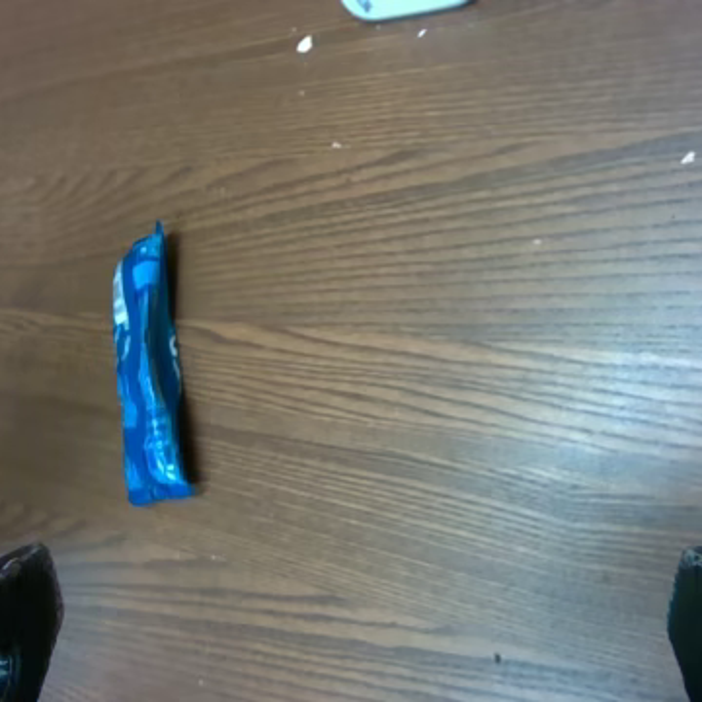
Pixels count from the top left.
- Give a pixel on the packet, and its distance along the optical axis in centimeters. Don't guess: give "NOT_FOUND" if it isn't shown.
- x=149, y=371, 43 cm
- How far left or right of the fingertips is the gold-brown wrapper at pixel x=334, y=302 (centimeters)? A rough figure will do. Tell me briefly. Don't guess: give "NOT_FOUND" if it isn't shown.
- NOT_FOUND
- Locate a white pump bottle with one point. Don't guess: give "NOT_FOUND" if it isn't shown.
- NOT_FOUND
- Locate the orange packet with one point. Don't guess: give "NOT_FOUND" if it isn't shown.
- NOT_FOUND
